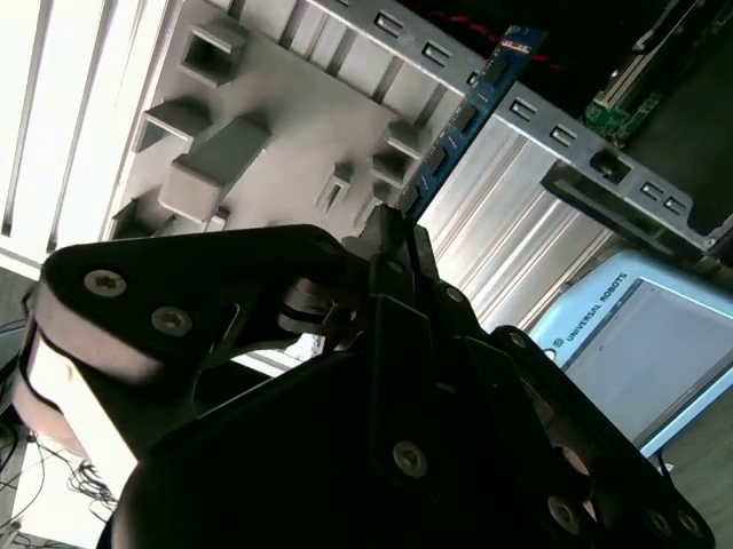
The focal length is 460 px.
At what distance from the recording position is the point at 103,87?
1.134 feet

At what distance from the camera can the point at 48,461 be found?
65.50 inches

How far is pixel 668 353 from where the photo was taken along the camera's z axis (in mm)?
447

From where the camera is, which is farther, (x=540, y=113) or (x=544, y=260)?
(x=544, y=260)

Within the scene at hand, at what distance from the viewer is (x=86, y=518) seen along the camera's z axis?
72.31 inches

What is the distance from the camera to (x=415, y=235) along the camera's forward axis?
0.504 ft

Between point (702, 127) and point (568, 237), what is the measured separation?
0.14 metres

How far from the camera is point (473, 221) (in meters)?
0.40

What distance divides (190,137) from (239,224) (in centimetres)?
9.3

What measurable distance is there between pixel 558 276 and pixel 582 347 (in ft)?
0.23

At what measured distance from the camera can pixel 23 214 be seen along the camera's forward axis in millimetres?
402

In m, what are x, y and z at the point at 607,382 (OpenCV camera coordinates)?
(0.247, 0.114, 0.460)

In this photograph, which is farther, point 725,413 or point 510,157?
point 725,413

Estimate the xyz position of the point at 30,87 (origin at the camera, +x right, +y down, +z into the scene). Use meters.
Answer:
(-0.258, -0.142, 0.346)

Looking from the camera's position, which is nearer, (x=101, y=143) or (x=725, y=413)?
(x=101, y=143)

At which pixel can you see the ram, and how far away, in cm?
(470, 108), 15.6 cm

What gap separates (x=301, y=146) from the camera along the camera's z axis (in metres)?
0.36

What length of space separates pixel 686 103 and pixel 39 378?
398mm
